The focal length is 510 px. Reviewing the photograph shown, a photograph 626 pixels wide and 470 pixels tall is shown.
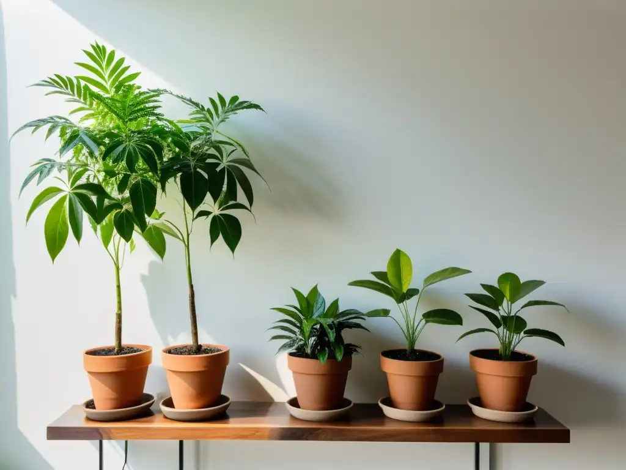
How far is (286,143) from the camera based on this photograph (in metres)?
1.49

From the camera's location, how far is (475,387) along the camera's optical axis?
147 centimetres

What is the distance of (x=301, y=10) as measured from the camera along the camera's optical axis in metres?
1.49

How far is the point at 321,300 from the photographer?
134cm

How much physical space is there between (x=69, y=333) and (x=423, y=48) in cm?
133

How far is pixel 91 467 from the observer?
1.49 metres

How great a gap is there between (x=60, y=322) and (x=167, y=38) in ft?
2.93

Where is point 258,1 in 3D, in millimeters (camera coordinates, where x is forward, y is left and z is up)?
(1498, 161, 686)

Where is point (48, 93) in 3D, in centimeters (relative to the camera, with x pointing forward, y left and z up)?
(123, 64, 34)

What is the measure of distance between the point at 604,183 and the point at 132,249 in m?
1.37

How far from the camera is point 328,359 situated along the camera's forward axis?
1277 millimetres

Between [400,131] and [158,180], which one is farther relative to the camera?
[400,131]

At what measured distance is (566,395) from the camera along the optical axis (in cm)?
147

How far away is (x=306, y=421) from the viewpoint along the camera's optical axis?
4.25 ft

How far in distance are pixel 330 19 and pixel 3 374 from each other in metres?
1.41

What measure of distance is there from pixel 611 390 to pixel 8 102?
195cm

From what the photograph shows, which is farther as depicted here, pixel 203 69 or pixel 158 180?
pixel 203 69

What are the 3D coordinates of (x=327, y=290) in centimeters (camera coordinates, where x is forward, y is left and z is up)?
(149, -4, -16)

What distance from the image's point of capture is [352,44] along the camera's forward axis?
149cm

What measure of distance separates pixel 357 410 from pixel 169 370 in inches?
20.3
